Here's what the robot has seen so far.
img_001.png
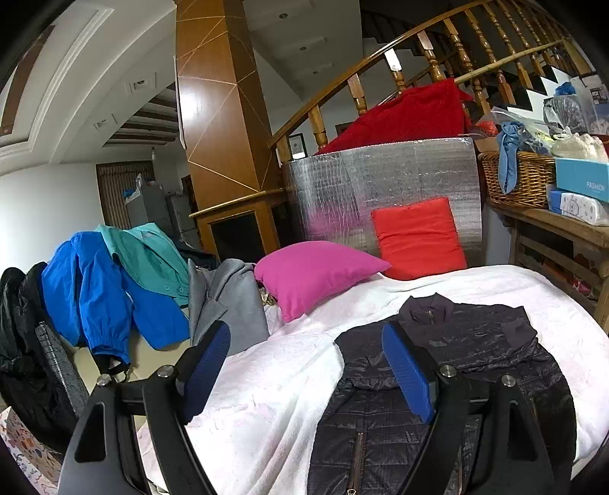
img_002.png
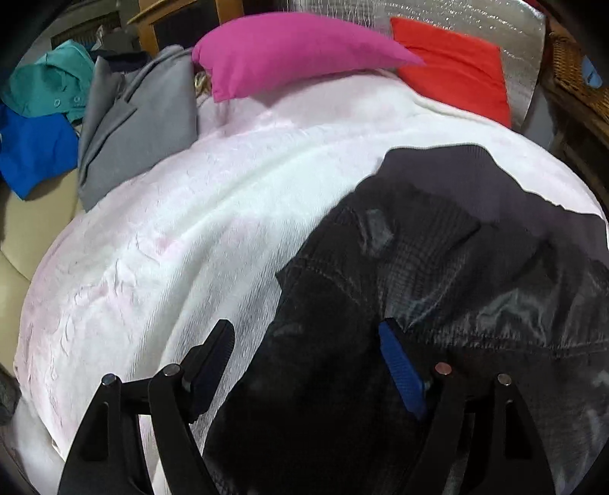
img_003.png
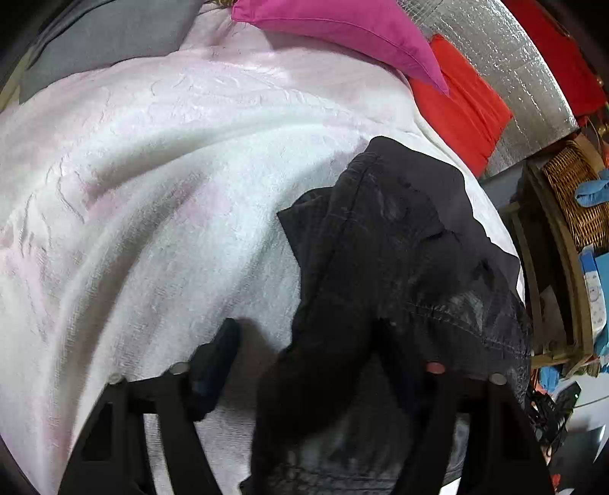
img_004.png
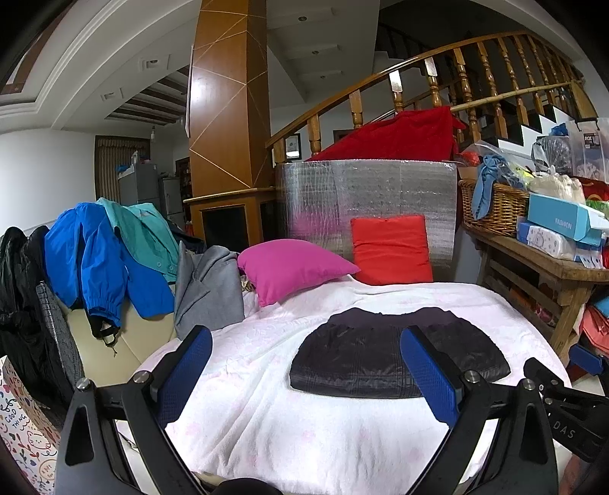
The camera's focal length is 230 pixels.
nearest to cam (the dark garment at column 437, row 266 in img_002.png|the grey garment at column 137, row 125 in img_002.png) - the dark garment
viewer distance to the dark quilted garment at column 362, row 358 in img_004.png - 48 centimeters
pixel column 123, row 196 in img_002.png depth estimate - 30 centimeters
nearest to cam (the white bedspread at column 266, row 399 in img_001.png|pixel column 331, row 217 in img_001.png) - the white bedspread at column 266, row 399 in img_001.png
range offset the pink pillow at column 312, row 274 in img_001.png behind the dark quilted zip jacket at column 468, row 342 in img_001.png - 31 centimeters
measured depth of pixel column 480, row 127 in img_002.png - 36 centimeters
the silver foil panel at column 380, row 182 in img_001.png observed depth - 108 centimeters
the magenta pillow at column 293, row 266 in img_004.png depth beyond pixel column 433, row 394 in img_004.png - 75 centimeters
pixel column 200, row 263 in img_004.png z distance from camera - 93 centimeters
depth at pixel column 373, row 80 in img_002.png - 35 centimeters
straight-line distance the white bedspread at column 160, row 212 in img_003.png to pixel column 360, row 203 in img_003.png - 12 centimeters
